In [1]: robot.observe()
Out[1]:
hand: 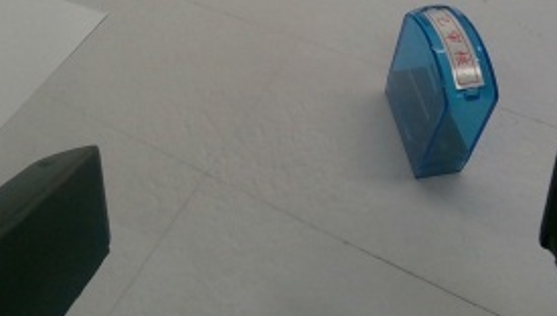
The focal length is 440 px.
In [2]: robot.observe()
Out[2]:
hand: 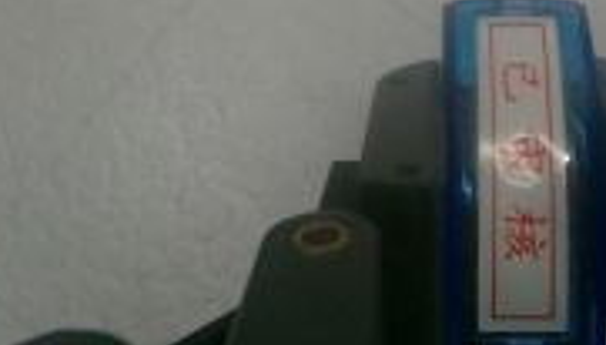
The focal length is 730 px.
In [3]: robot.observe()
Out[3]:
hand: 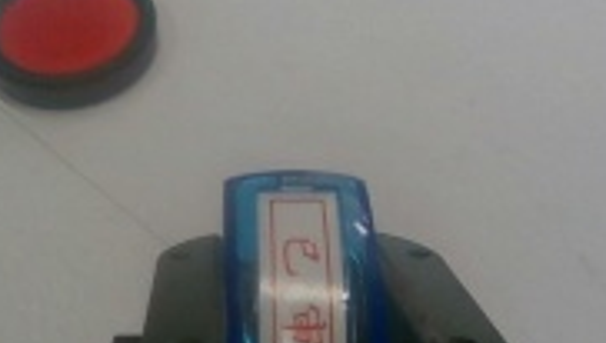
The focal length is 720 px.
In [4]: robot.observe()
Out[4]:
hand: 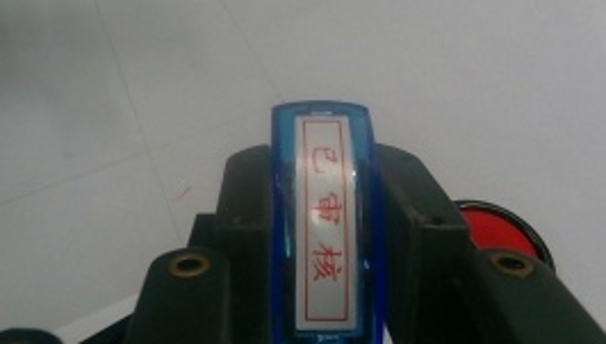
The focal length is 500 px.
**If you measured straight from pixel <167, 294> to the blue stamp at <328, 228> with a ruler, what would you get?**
My estimate is 3.5 centimetres.

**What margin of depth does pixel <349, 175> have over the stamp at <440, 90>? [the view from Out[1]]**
4.4 centimetres farther.

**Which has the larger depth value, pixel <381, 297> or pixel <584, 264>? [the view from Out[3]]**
Pixel <584, 264>, it's more distant.

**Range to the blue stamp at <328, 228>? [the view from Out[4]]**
9.1 centimetres from the camera.

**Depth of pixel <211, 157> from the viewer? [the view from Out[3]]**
Approximately 25.9 centimetres.

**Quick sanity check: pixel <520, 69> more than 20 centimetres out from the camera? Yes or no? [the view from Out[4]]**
Yes.

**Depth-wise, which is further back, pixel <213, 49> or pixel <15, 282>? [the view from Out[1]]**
The more distant is pixel <213, 49>.

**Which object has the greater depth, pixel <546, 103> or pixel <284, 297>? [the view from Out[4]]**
Pixel <546, 103> is further away.

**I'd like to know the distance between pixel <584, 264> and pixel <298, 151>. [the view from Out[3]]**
Roughly 10.1 centimetres.

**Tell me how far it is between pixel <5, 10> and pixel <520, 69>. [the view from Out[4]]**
39.8 centimetres

